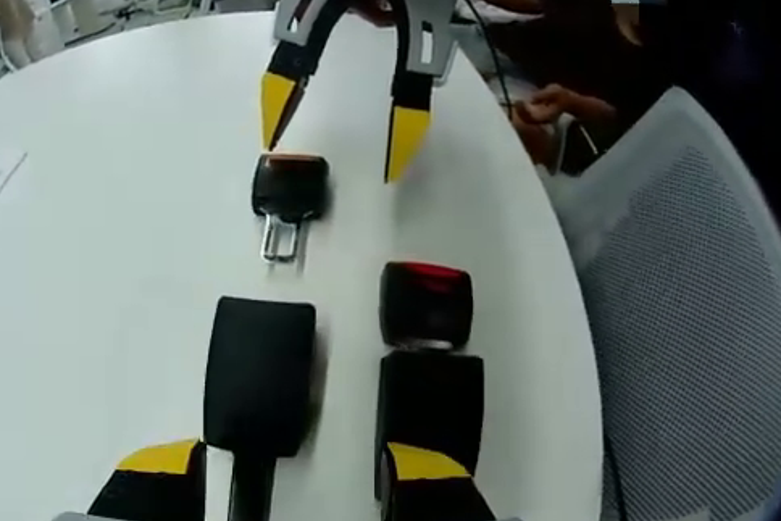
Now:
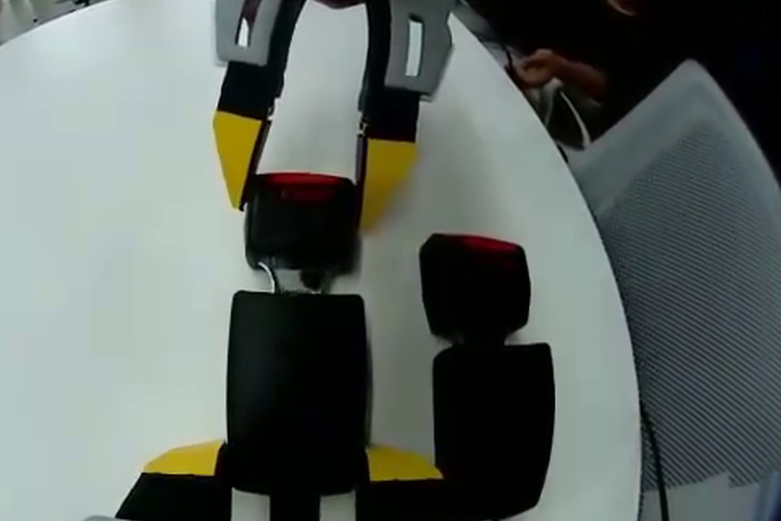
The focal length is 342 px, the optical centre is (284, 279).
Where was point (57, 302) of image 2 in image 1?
[89, 290]
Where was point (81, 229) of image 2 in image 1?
[114, 235]
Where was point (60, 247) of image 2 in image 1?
[96, 247]
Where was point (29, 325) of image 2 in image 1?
[64, 305]
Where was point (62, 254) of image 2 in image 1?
[97, 252]
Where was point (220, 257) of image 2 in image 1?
[221, 266]
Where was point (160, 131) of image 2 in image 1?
[185, 159]
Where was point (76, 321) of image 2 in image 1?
[103, 306]
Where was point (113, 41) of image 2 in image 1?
[152, 67]
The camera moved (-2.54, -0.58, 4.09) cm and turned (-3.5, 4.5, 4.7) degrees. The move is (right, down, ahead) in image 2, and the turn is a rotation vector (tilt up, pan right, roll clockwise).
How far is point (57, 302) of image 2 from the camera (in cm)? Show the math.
In image 1: (89, 290)
Lens distortion: too large to triangulate
Depth ≈ 15.8 cm
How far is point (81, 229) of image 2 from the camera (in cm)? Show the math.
In image 1: (114, 235)
Lens distortion: too large to triangulate
Depth ≈ 17.7 cm
